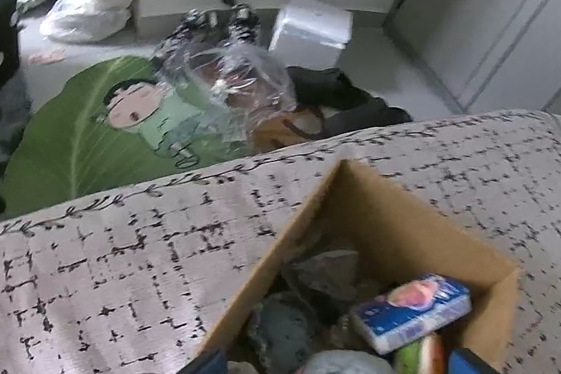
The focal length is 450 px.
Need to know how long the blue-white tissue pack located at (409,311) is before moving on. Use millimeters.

Approximately 77 mm.

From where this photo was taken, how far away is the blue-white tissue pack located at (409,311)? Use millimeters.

287 mm, roughly.

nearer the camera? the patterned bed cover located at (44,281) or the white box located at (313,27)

The patterned bed cover is nearer the lens.

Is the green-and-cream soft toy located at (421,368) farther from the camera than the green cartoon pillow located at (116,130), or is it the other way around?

My answer is the green cartoon pillow.

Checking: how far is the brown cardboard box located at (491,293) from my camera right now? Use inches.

12.3 in, roughly.

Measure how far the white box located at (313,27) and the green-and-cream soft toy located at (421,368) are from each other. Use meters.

Approximately 1.095 m.

